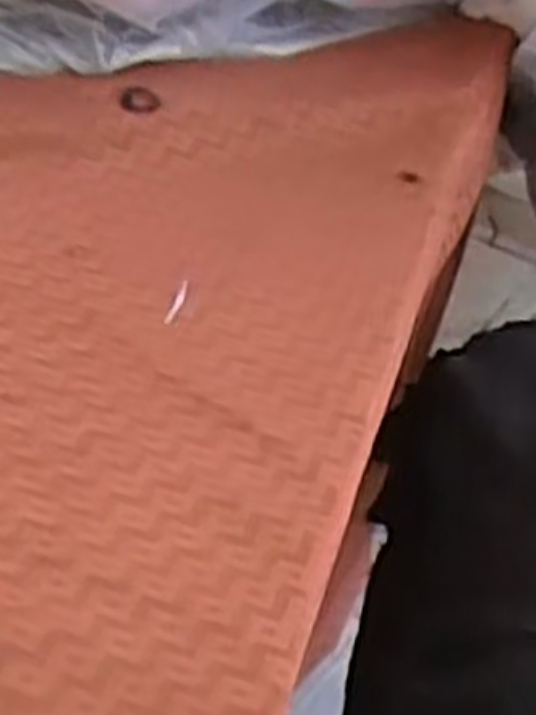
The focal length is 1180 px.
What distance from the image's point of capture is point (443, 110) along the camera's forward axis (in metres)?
0.787

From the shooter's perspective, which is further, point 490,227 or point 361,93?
point 490,227

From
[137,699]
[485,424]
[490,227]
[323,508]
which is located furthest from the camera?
[490,227]

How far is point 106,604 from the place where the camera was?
51.4cm

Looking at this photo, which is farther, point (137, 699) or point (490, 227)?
point (490, 227)

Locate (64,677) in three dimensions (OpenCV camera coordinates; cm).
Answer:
(-8.3, 12.9, 49.1)

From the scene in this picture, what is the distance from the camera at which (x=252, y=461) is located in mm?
577

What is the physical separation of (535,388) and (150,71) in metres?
0.323

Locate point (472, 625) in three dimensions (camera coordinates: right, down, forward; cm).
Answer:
(9.7, 12.6, 58.3)

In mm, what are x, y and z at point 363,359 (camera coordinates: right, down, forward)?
(50, 0, 630)

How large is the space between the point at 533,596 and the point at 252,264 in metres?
0.239

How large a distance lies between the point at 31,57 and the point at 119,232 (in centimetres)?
16.5

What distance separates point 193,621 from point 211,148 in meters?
0.342

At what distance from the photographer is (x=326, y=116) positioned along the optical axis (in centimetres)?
77.5

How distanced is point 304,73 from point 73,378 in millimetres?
308

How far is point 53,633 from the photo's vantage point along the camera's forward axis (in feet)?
1.648

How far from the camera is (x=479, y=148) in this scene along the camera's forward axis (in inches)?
30.58

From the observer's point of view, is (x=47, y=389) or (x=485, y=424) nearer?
(x=47, y=389)

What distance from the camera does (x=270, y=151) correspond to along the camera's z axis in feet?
2.492

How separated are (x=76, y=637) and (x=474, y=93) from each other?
477 millimetres

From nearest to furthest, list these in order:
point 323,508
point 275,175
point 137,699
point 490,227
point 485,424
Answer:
point 137,699 → point 323,508 → point 485,424 → point 275,175 → point 490,227

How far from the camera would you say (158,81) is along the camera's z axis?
764 millimetres

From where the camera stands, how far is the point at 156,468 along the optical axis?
0.571m
